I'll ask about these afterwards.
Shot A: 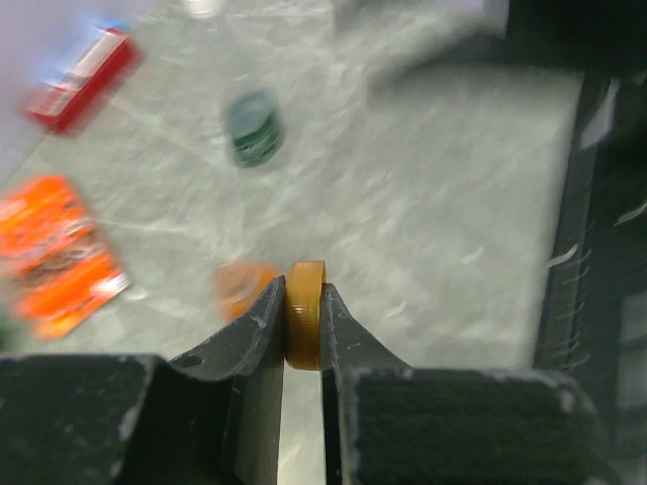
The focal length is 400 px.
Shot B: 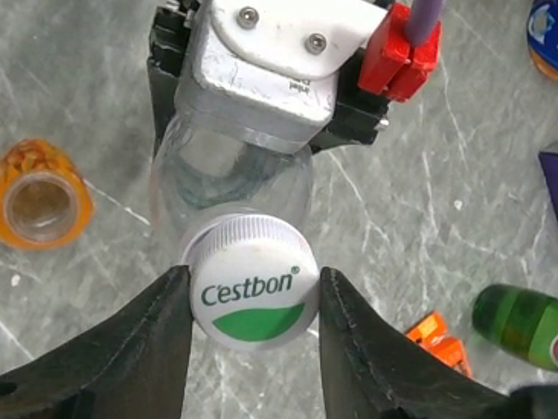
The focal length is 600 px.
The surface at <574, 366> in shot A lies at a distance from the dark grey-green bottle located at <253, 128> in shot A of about 0.408 meters.
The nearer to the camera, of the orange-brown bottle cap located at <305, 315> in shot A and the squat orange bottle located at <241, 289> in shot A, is the orange-brown bottle cap.
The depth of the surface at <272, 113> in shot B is 0.163 meters.
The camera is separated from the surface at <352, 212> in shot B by 0.532 meters.
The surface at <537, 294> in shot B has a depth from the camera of 0.572 meters.
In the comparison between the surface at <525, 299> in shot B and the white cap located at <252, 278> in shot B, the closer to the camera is the white cap located at <252, 278> in shot B.
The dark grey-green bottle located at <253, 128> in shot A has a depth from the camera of 0.435 meters.
